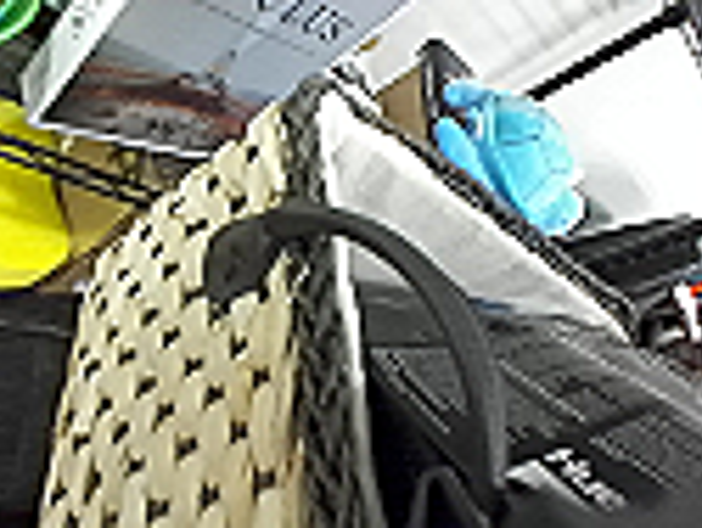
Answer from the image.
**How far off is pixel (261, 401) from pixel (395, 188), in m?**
0.133 metres

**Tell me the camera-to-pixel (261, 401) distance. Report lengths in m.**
0.153 metres

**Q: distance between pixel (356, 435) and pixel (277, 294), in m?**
0.051 metres

